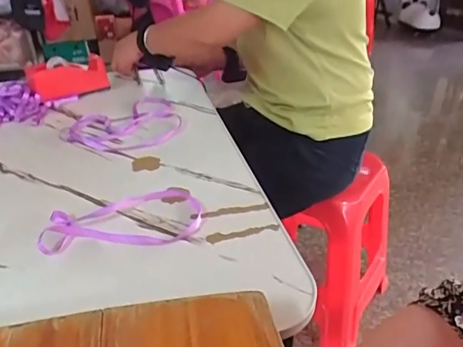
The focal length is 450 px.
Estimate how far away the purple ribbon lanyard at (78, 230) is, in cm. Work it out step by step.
Endpoints: (37, 241), (202, 209)
True span: about 20.7 cm
Apparent span = sqrt((202 - 37)^2 + (241 - 209)^2) = 168 px
Distance from the camera = focal length * true span / apparent span = 450 * 20.7 / 168 = 55.4 cm
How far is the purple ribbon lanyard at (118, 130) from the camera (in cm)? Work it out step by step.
Endpoints: (61, 138), (172, 105)
True span: about 20.7 cm
Apparent span = sqrt((172 - 61)^2 + (138 - 105)^2) = 116 px
Distance from the camera = focal length * true span / apparent span = 450 * 20.7 / 116 = 80.3 cm
